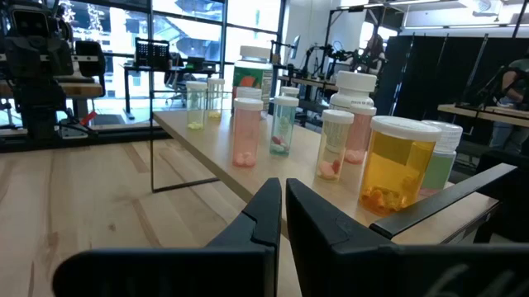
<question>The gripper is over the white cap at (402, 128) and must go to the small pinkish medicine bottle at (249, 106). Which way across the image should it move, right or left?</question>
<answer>left</answer>
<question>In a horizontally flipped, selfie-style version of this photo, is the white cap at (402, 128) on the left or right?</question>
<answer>left</answer>
